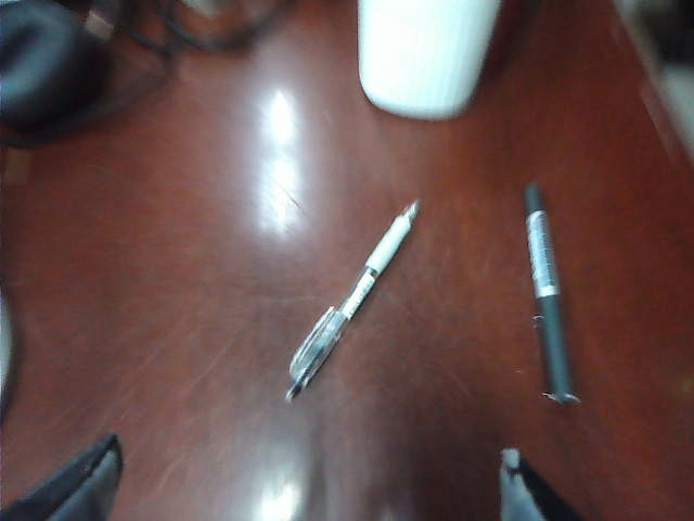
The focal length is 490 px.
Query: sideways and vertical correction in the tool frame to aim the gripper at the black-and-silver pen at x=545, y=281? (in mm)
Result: Right by 120 millimeters, down by 74 millimeters.
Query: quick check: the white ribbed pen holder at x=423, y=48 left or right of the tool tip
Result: Right.
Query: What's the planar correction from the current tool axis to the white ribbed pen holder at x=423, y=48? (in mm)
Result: Right by 48 millimeters, up by 46 millimeters.
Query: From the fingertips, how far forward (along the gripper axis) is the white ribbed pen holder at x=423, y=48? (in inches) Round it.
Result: About 11 inches.
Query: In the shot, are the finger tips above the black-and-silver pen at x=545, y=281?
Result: No.
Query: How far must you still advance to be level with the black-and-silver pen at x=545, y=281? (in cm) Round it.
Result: About 19 centimeters.
